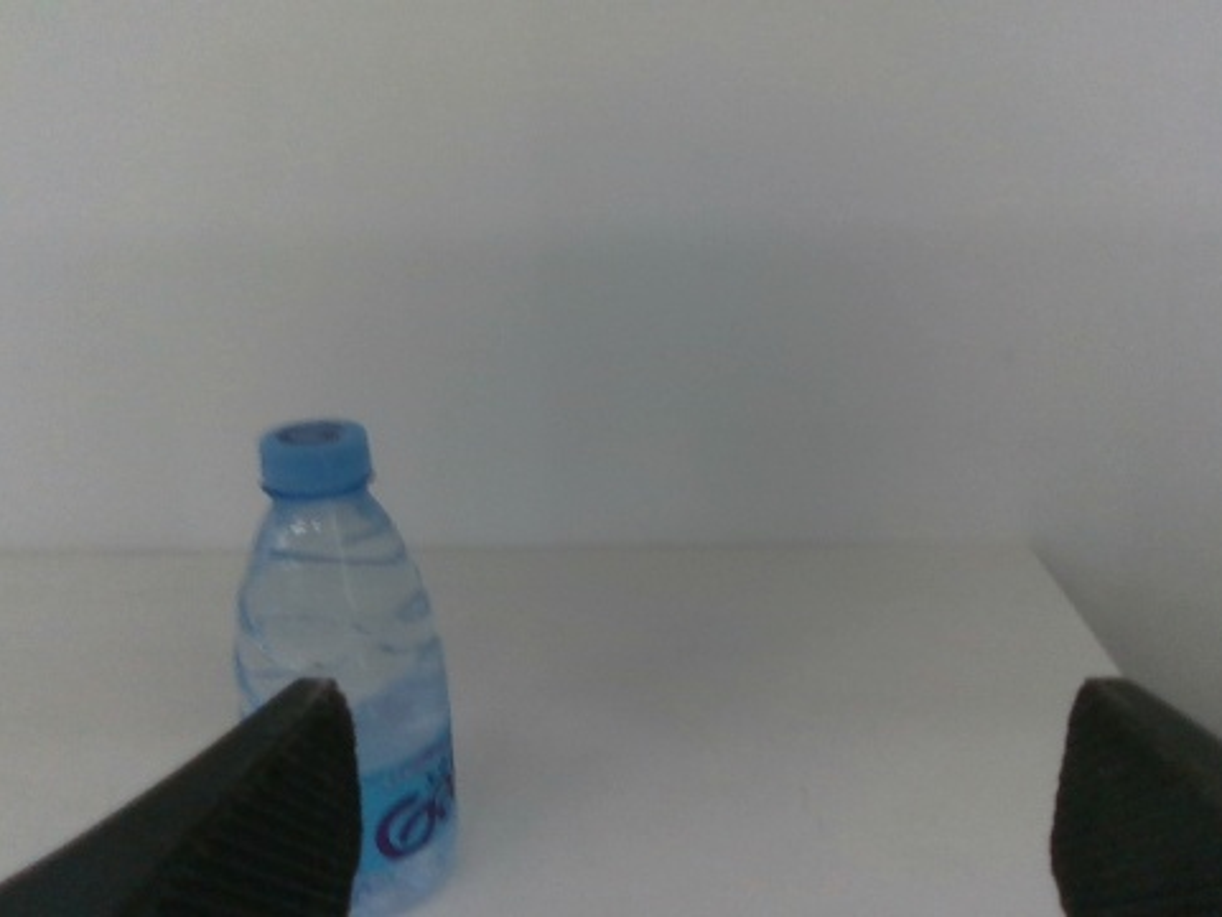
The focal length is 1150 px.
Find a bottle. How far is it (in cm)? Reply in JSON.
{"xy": [334, 620], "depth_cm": 34.5}
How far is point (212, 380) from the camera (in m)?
0.618
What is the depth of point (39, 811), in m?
0.436
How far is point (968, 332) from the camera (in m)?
0.610
